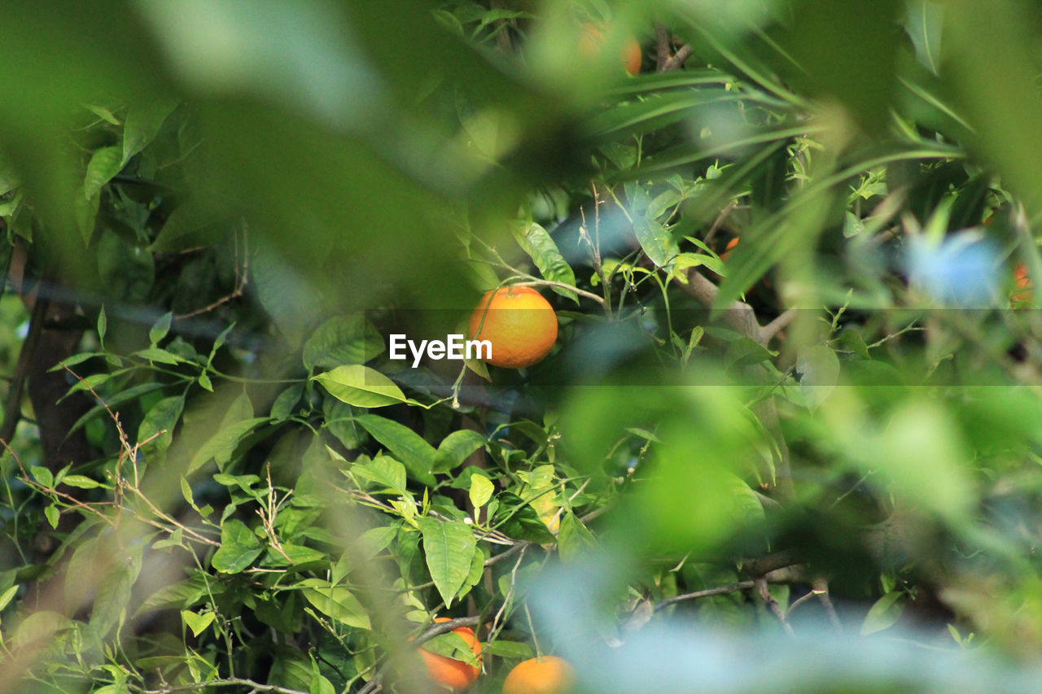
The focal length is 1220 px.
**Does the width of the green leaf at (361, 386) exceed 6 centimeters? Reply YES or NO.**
NO.

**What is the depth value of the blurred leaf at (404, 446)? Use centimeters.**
Approximately 109.2 centimeters.

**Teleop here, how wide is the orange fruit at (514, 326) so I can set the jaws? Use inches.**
Approximately 2.7 inches.

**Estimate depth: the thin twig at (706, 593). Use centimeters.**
Approximately 107.6 centimeters.

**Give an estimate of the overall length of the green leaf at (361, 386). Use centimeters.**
Approximately 8.0 centimeters.

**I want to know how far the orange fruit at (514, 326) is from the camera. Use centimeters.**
Approximately 96.9 centimeters.

